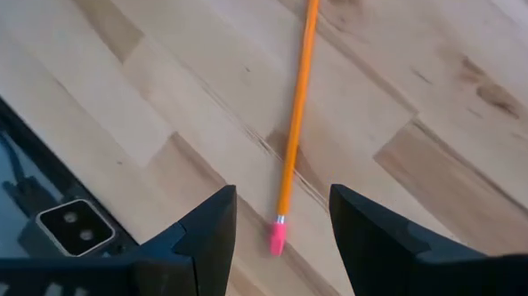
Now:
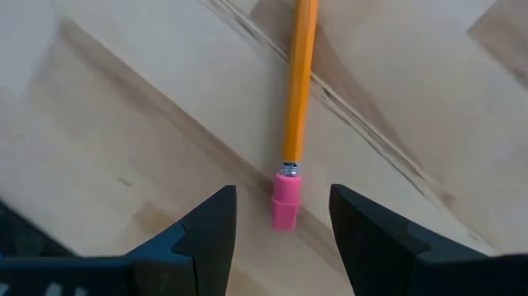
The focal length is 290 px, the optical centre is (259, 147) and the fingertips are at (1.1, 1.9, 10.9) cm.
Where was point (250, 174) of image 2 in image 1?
[259, 220]
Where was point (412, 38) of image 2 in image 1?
[345, 157]
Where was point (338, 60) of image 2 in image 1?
[308, 164]
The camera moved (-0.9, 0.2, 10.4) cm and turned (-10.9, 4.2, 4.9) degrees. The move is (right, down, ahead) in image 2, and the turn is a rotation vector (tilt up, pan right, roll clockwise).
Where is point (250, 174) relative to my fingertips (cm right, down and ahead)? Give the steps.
Match in image 1: (259, 220)
Lens distortion: small
With the camera's turn undone = (259, 220) rotated by (10.9, -4.2, -4.9) degrees = (242, 164)
Parallax in y = 164 - 174 = -10 px
Pixels from centre = 164 - 147 = 17 px
Depth = (focal length · move down - pixels from centre · move ahead) / parallax = (290 · 0.2 - 17 · 10.4) / (-10) = (58 - 176.8) / (-10) = -118.8 / (-10) = 11.9 cm
Right of the camera = (x - centre x) · depth / focal length = (250 - 259) · 11.9 / 290 = -0.4 cm
Down from the camera = (y - centre y) · depth / focal length = (174 - 147) · 11.9 / 290 = 1.1 cm
From the fingertips = (right, down, depth) - fingertips = (-0.4, 1.1, 11.9) - (1.1, 1.9, 10.9) = (-1.5, -0.8, 1.0) cm
Would the fingertips close on that exact spot? maybe
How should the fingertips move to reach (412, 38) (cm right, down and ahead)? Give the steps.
Match in image 1: (345, 157)
Lens distortion: small
With the camera's turn undone = (345, 157) rotated by (10.9, -4.2, -4.9) degrees = (321, 95)
Parallax in x = 321 - 412 = -91 px
Pixels from centre = 321 - 259 = 62 px
Depth = (focal length · move right - pixels from centre · move ahead) / parallax = (290 · (-0.9) - 62 · 10.4) / (-91) = (-261 - 644.8) / (-91) = -905.8 / (-91) = 10.0 cm
Right of the camera = (x - centre x) · depth / focal length = (412 - 259) · 10.0 / 290 = 5.3 cm
Down from the camera = (y - centre y) · depth / focal length = (38 - 147) · 10.0 / 290 = -3.8 cm
From the fingertips = (right, down, depth) - fingertips = (5.3, -3.8, 10.0) - (1.1, 1.9, 10.9) = (4.2, -5.7, -0.9) cm
Would the fingertips close on that exact spot? no
